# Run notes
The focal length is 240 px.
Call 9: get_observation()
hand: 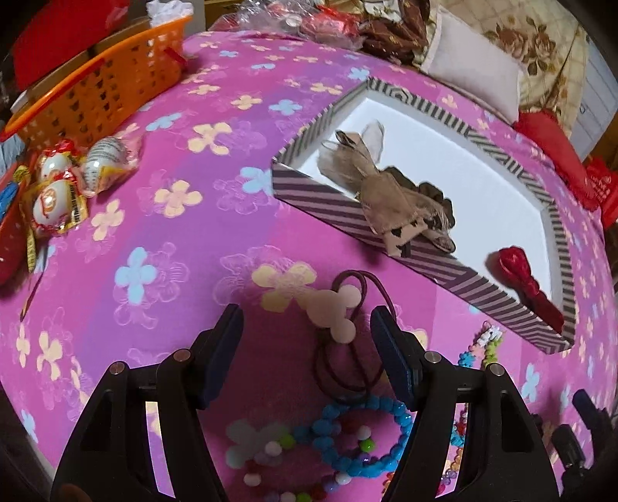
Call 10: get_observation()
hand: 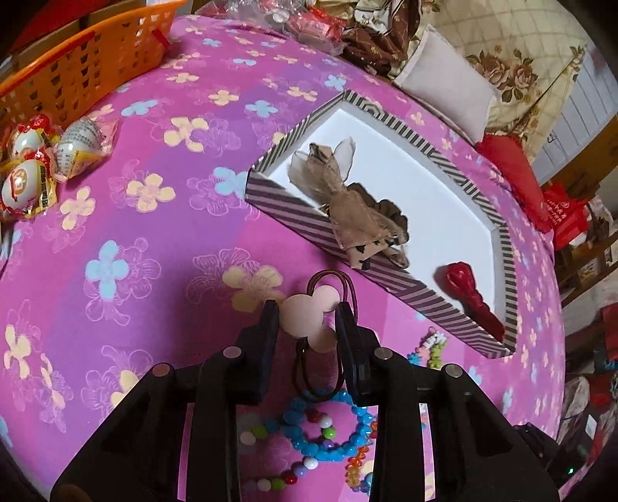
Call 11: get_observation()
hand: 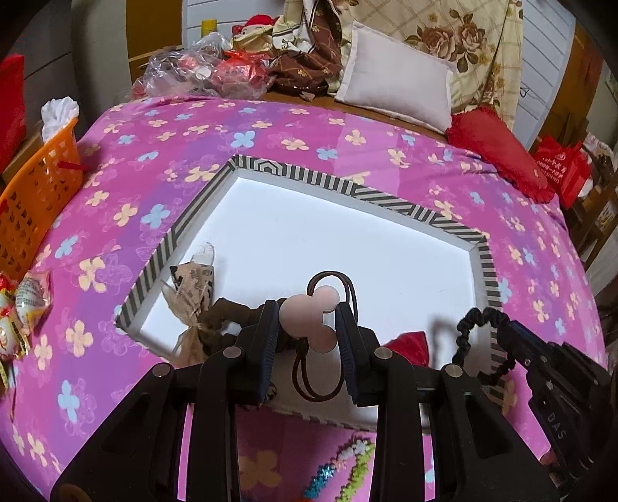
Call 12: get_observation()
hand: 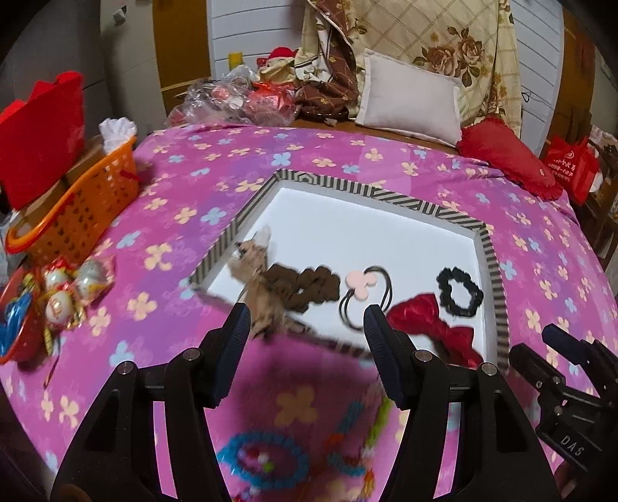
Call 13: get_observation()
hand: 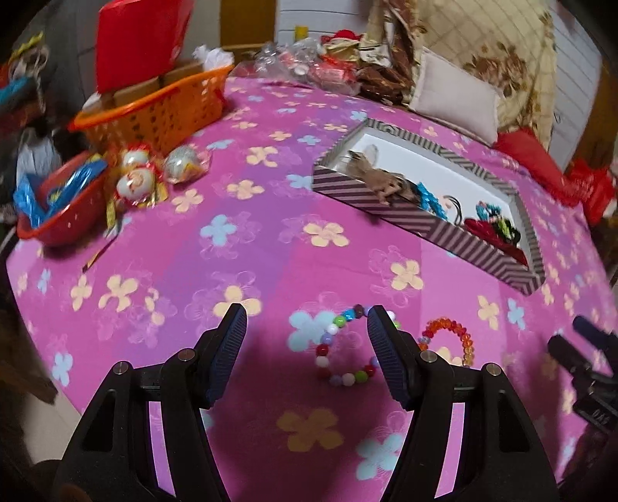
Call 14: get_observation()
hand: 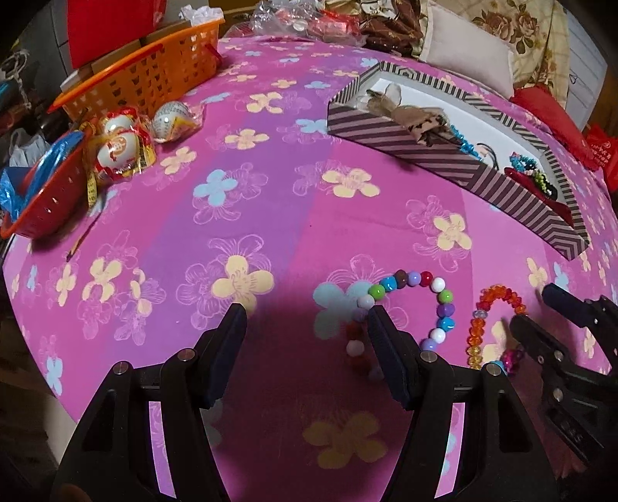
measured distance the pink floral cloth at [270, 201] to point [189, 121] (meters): 0.15
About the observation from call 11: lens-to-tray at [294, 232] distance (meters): 0.25
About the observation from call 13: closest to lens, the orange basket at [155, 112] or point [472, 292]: point [472, 292]
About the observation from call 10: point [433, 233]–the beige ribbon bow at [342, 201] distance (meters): 0.15
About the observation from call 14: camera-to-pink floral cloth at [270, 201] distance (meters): 0.17
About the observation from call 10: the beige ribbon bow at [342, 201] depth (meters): 0.16
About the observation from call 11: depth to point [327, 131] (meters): 0.40
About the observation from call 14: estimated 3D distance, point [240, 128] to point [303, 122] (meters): 0.07
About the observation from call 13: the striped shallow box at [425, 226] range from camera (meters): 0.23
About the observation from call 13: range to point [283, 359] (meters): 0.16
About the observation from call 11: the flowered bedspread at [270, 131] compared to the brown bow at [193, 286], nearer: brown bow
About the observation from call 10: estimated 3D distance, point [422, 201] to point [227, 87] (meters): 0.29
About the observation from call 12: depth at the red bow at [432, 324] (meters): 0.20
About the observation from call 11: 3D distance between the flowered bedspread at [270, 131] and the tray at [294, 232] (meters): 0.24
